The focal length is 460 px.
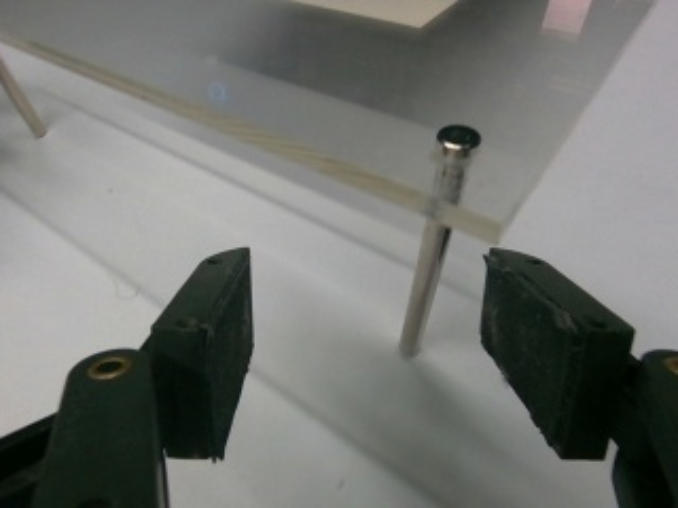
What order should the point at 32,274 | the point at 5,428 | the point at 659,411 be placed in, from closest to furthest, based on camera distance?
1. the point at 659,411
2. the point at 5,428
3. the point at 32,274

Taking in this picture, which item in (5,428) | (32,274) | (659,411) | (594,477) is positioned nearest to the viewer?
(659,411)

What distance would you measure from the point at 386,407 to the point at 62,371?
105mm

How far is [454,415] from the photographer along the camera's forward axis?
0.122 m

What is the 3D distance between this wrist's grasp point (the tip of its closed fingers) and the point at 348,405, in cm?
3.9

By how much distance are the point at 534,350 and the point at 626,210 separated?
9.8 centimetres

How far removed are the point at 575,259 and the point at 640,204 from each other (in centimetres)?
3.1

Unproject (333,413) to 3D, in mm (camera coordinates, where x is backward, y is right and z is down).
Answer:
(-127, -1, 44)

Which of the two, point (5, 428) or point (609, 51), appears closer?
point (5, 428)

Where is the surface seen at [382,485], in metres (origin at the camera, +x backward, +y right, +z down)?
(-0.115, 0.011, 0.058)

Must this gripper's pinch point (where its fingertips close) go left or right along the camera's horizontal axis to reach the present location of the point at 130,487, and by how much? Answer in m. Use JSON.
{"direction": "left", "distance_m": 0.027}

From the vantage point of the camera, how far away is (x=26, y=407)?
142 mm

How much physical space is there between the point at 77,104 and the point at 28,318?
0.417 feet

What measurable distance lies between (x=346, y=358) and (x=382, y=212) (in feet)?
0.182

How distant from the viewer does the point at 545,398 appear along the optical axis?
75 mm

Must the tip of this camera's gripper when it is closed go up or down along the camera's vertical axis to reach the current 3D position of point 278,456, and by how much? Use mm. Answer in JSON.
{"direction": "down", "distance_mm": 48}

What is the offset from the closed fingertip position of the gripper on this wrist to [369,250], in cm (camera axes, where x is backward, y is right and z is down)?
(-4.3, 0.4, -0.7)

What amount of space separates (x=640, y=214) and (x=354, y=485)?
121mm

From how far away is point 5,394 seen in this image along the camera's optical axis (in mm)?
145

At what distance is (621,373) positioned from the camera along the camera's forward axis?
0.219 feet

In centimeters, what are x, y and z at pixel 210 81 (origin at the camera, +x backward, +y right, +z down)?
(-22.5, -6.3, -8.5)

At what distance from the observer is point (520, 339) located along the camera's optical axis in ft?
0.269

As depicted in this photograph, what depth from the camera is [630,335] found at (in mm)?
65

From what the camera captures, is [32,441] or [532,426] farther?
[532,426]

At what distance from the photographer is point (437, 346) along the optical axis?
0.438ft

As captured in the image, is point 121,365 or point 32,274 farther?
point 32,274

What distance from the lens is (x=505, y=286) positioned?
0.282 feet
